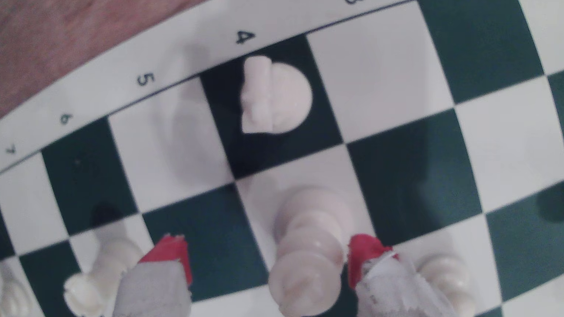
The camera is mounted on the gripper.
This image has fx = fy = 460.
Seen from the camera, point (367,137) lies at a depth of 14.3 cm.
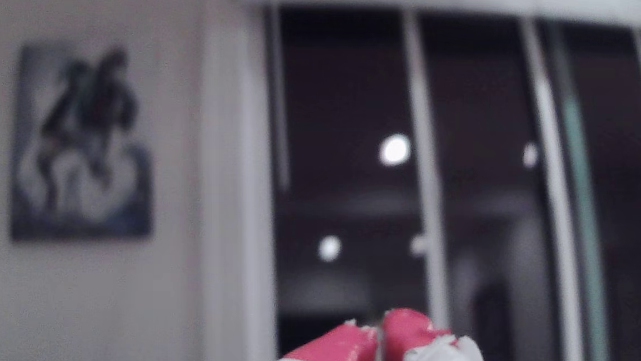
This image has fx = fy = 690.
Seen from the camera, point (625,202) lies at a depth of 97.3 cm.
